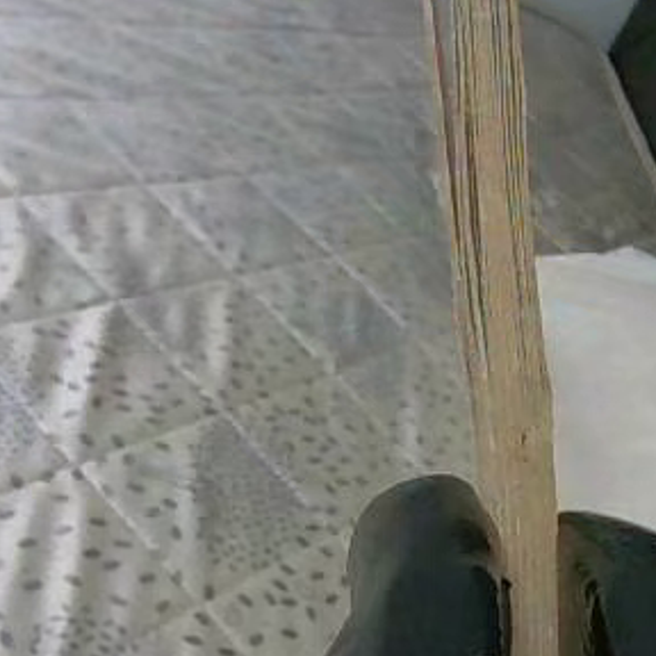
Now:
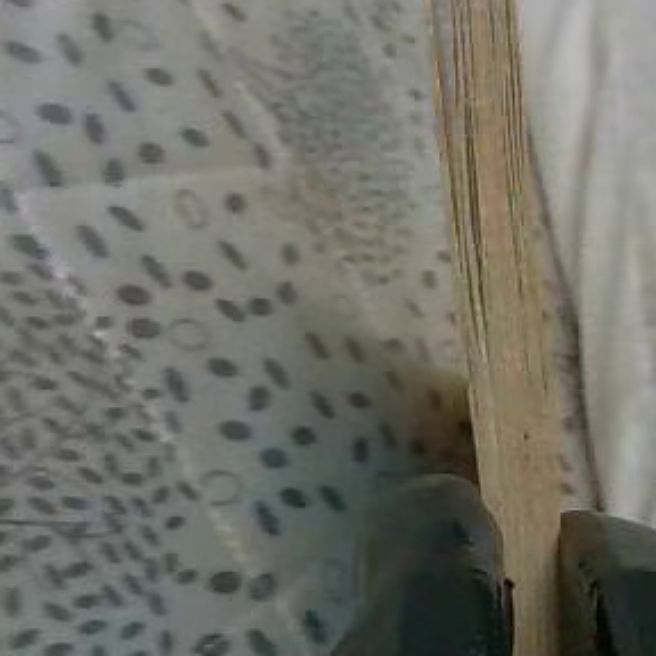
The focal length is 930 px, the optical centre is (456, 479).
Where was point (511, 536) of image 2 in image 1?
moved
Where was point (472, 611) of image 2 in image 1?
on the gripper
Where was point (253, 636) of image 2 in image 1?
out of view
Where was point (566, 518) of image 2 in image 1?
on the gripper
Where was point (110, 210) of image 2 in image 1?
out of view
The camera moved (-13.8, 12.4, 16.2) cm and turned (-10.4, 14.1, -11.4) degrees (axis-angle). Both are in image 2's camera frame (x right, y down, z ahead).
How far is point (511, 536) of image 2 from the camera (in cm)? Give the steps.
Match in image 1: it moved, so can't triangulate
Depth by eye ≈ 10.1 cm
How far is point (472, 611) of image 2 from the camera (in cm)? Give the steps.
Match in image 1: it moves with the camera, so can't triangulate
Depth by eye ≈ 6.9 cm
